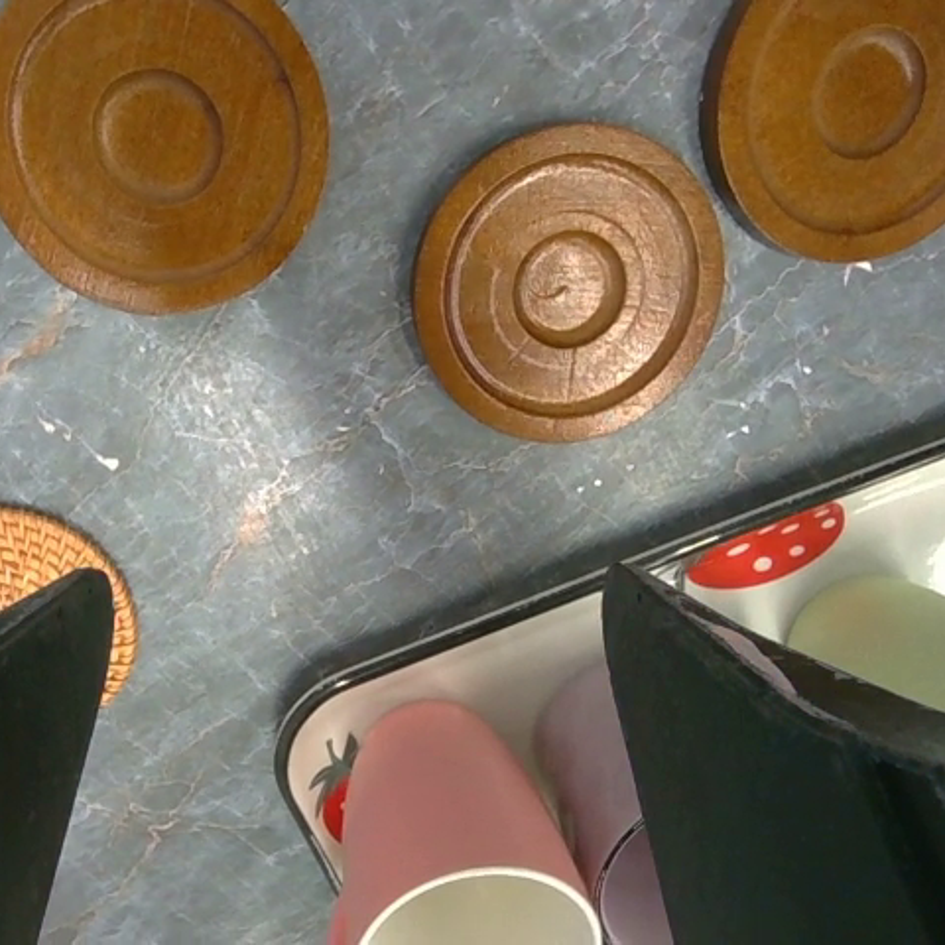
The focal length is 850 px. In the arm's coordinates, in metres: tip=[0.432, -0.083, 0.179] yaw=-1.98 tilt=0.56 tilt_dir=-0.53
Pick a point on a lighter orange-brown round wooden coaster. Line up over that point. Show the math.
Lighter orange-brown round wooden coaster: at (150, 103)
Going straight down, the gripper lands at: (321, 381)
Gap right in the image ≈ -0.052 m
Gap up in the image ≈ 0.092 m
Image right, in the arm's axes = (cos(yaw), sin(yaw)) = (cos(-1.98), sin(-1.98)) = (-0.398, -0.917)
Image up, in the arm's axes = (-sin(yaw), cos(yaw)) = (0.917, -0.398)
Move = gap right × image right + gap up × image up = -0.052 × (-0.398, -0.917) + 0.092 × (0.917, -0.398) = (0.105, 0.011) m
Goal = tip + move = (0.432, -0.083) + (0.105, 0.011) = (0.537, -0.072) m
Distance to move = √(0.105² + 0.011²) = 0.106 m
Lined up to begin with (within 0.02 m)? 0.106 ≥ 0.02, so no
